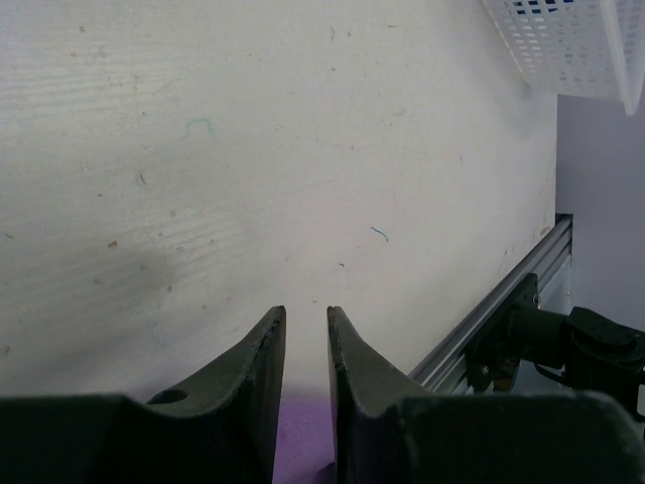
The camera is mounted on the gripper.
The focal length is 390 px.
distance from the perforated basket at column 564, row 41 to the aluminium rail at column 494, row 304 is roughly 271 mm
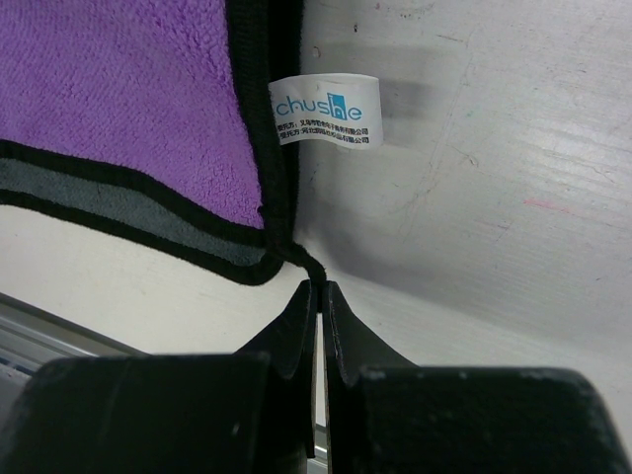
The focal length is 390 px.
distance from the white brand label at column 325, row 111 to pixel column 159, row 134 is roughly 70 mm
